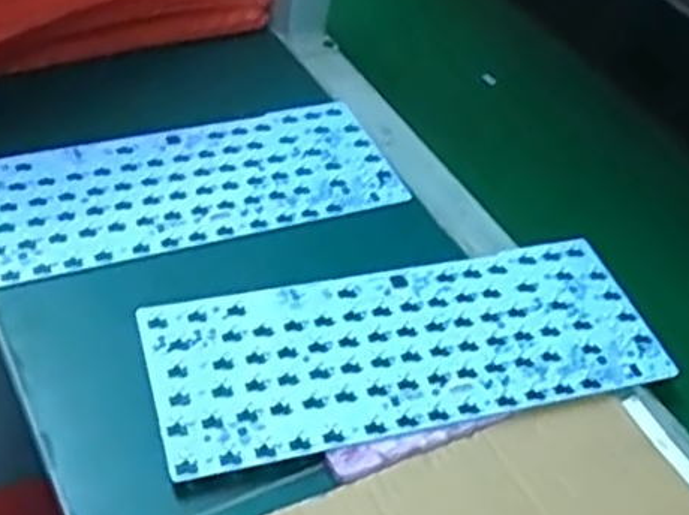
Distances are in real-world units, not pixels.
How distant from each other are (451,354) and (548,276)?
103 millimetres

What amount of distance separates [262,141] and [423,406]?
261mm

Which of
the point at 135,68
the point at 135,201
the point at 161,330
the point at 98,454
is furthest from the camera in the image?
the point at 135,68

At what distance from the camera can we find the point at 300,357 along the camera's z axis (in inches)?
21.52

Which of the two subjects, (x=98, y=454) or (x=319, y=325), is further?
(x=319, y=325)

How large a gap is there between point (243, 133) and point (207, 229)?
10.4cm

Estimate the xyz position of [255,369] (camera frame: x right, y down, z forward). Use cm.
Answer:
(-5.1, 6.4, 53.7)

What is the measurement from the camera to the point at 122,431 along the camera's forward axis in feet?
1.650

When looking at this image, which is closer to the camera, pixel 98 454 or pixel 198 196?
pixel 98 454

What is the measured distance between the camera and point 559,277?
0.621 meters

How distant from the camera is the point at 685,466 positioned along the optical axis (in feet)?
1.797

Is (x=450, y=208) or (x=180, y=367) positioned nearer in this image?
(x=180, y=367)

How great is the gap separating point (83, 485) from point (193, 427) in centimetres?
6.3

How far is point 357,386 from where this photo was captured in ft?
1.758

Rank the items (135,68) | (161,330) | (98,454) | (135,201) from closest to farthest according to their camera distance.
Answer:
(98,454) → (161,330) → (135,201) → (135,68)

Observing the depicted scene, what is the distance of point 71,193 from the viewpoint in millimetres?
631

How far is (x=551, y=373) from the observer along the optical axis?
561 mm

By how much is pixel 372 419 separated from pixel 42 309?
0.212 metres

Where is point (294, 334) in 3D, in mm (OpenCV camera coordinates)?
(-30, 46, 559)

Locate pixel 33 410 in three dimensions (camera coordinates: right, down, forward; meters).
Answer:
(-0.168, 0.083, 0.506)

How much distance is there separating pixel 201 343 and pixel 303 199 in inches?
6.12

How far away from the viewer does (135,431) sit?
0.504 m

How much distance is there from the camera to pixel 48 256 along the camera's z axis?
1.933 feet
